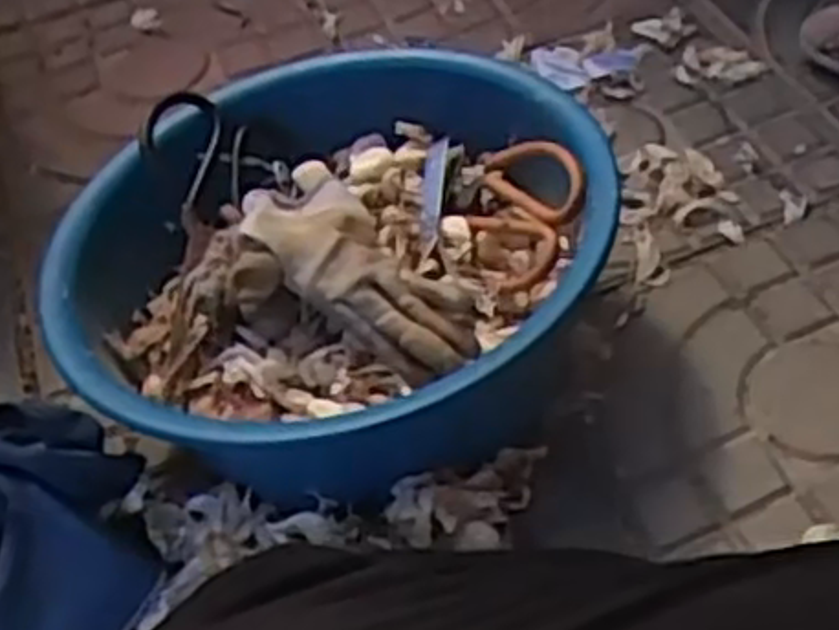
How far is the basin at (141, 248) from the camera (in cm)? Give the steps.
Edges: (37, 274), (602, 270)
Physical size ≈ 35.9 cm
Apparent size = √((602 − 37)² + (274 − 270)²) = 565 px
Focal length ≈ 1200 px
Depth = focal length × physical size ÷ apparent size = 1200 × 35.9 ÷ 565 = 76.2 cm
